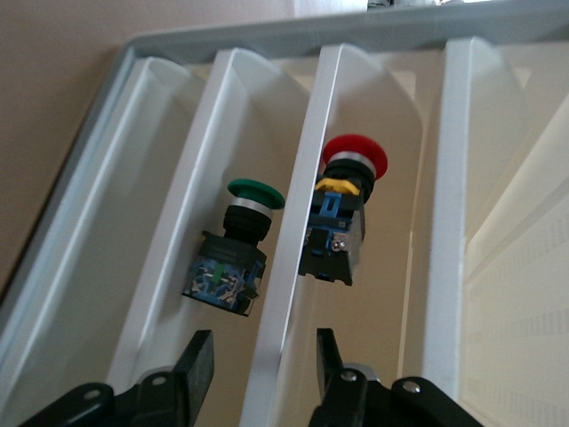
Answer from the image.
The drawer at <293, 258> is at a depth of 15.4cm.
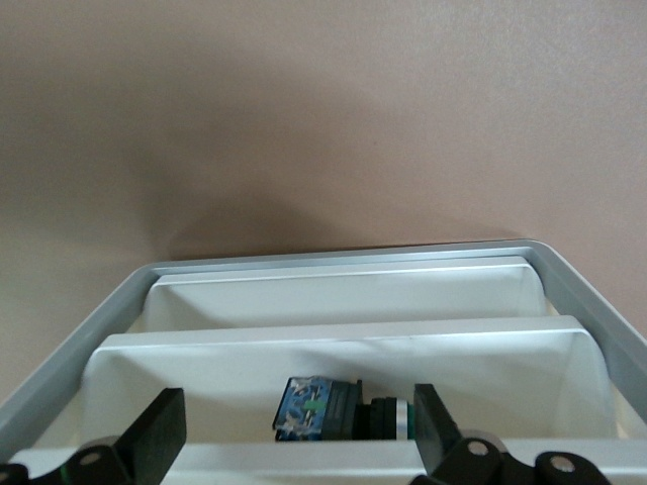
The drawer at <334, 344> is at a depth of 19.7cm.
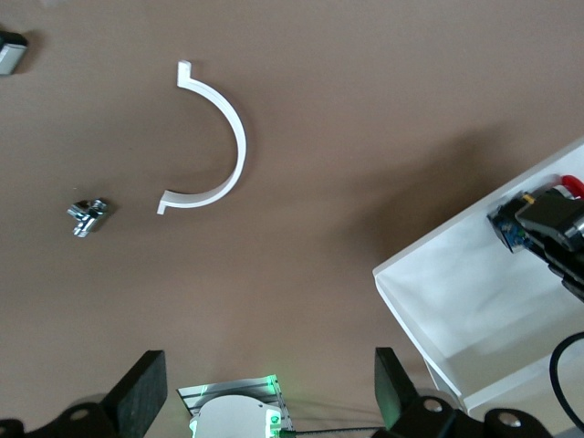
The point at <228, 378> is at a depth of 66.9cm.
